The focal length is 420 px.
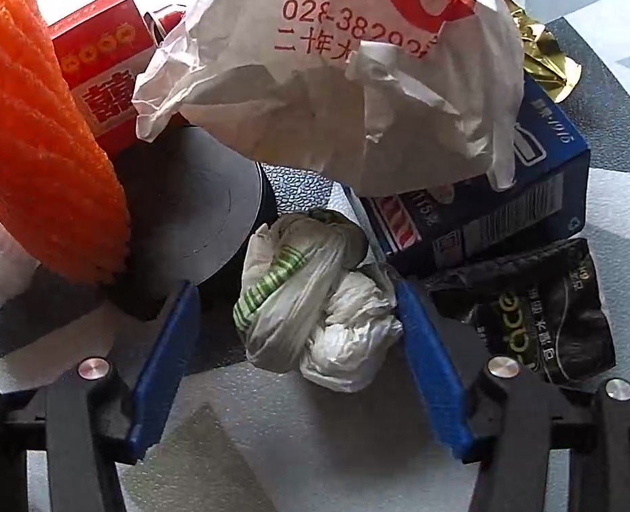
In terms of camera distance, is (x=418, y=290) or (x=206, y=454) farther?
(x=206, y=454)

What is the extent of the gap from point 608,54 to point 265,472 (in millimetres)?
291

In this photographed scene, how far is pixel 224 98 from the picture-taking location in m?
0.11

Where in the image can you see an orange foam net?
[13, 130]

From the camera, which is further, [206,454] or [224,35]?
[206,454]

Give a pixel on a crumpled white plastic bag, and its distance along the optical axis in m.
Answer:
(319, 299), 0.116 m

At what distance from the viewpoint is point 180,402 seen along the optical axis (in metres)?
0.15

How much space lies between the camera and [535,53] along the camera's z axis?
0.17m

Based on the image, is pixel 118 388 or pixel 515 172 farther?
pixel 515 172

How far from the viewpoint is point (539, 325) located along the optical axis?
117 mm

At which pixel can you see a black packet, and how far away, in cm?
(523, 313), 11.8 cm

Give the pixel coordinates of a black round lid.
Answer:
(197, 211)

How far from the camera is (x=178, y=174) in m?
0.17

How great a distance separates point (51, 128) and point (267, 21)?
70 mm

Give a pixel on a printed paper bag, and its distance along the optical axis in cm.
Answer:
(346, 68), 10.4 cm

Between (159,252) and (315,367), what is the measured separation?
0.08m

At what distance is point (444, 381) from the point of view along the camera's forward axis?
82 mm

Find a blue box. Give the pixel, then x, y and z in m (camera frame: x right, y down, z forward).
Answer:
(502, 197), at (0.058, -0.016, 0.118)

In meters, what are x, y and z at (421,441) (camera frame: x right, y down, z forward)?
(0.036, 0.064, 0.129)

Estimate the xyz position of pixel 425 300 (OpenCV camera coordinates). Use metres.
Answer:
(0.029, 0.012, 0.108)

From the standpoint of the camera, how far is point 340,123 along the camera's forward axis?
4.46 inches

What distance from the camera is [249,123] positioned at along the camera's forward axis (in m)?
0.12

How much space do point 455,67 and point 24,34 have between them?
12.1 cm
